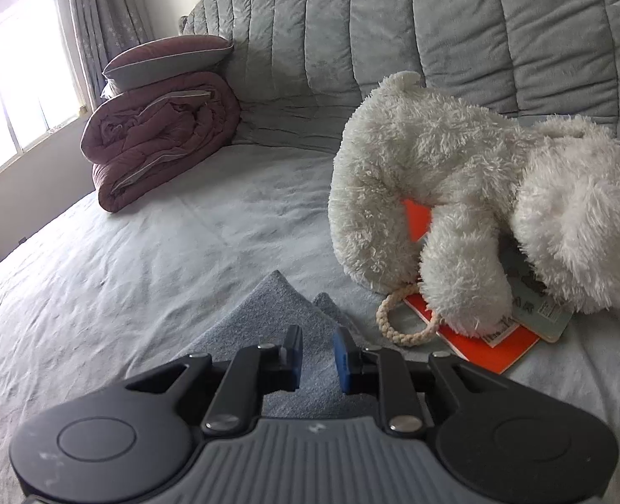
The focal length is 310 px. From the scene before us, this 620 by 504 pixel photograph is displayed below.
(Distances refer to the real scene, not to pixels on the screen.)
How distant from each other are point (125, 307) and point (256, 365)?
35.7 cm

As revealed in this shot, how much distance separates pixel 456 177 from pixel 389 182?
5.8cm

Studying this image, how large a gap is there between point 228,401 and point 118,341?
1.064 feet

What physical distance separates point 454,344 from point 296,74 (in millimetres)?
618

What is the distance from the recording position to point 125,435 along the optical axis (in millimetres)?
46

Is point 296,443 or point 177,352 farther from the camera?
point 177,352

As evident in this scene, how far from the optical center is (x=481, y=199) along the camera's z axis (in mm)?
198

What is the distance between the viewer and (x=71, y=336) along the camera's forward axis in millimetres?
336

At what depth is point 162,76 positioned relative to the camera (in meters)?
0.742

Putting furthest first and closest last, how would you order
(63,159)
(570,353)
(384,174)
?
(63,159), (384,174), (570,353)

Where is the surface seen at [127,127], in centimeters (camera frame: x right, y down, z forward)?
(-53.4, -36.5, 74.7)

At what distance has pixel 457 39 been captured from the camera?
30.1 centimetres

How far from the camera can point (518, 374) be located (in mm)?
165

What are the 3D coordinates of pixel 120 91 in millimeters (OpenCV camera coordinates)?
(-559, -477, 707)

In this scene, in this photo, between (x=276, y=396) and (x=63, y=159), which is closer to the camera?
(x=276, y=396)

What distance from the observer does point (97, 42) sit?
1463 mm

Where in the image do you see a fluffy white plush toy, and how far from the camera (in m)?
(458,180), 0.206 m

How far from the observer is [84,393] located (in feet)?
0.808

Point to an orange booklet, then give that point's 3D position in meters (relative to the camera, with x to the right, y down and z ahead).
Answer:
[497,348], at (0.134, 0.069, 0.187)
